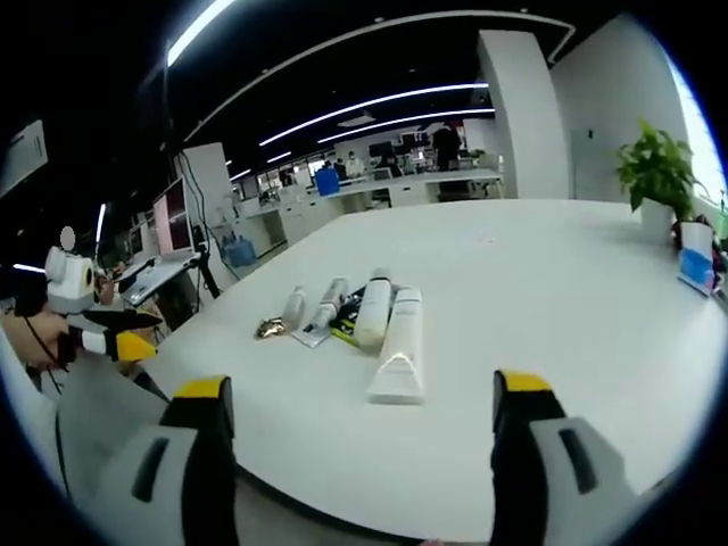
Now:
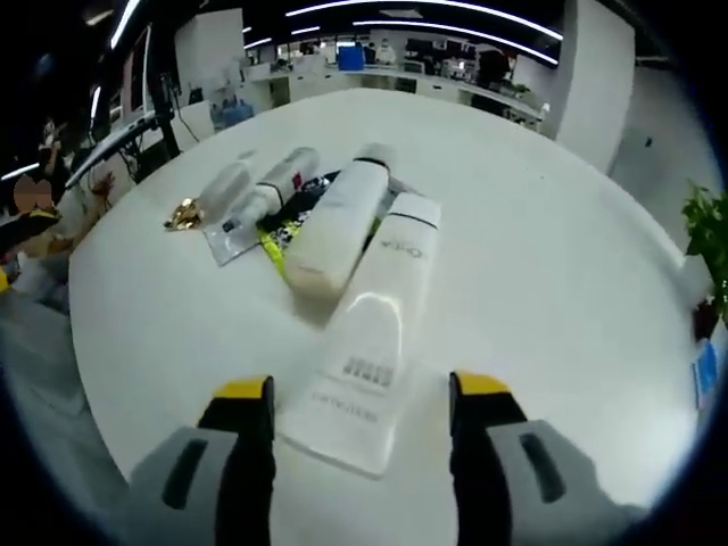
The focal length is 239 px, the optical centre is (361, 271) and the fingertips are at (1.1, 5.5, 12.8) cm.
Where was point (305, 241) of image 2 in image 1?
[362, 321]
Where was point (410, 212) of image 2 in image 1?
[404, 298]
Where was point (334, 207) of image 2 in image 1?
[371, 304]
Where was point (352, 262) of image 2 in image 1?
[385, 325]
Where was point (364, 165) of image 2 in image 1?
[376, 282]
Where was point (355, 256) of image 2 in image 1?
[386, 323]
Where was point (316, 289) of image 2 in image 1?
[373, 340]
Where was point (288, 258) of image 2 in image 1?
[357, 330]
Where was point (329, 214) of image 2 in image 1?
[369, 308]
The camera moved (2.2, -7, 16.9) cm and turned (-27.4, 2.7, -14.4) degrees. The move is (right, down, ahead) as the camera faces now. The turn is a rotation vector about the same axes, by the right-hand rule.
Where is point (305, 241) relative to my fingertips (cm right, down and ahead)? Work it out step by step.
Same point in image 1: (362, 321)
Lens distortion: small
Corrected for the turn = (362, 321) rotated by (27.4, -2.7, 14.4) degrees = (353, 203)
Shift in x = 353 - 305 = 48 px
Pixels from centre = 353 - 361 = -8 px
Depth = (focal length * move right - pixels from centre * move ahead) / shift = (239 * 2.2 - (-8) * 16.9) / 48 = (525.8 - (-135.2)) / 48 = 661 / 48 = 13.8 cm
Right of the camera = (x - centre x) * depth / focal length = (305 - 361) * 13.8 / 239 = -3.2 cm
Down from the camera = (y - centre y) * depth / focal length = (241 - 271) * 13.8 / 239 = -1.7 cm
Offset = (right, down, depth) - fingertips = (-3.2, -1.7, 13.8) - (1.1, 5.5, 12.8) = (-4.3, -7.2, 1.0) cm
If I closed now, would that point be between the fingertips? no
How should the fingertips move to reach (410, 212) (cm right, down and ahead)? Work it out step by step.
Same point in image 1: (404, 298)
Lens distortion: too large to triangulate
Estimated depth ≈ 16.7 cm
Right of the camera ≈ 3.5 cm
Down from the camera ≈ -4.3 cm
Offset = (right, down, depth) - fingertips = (3.5, -4.3, 16.7) - (1.1, 5.5, 12.8) = (2.4, -9.8, 3.9) cm
If I closed now, would that point be between the fingertips? no
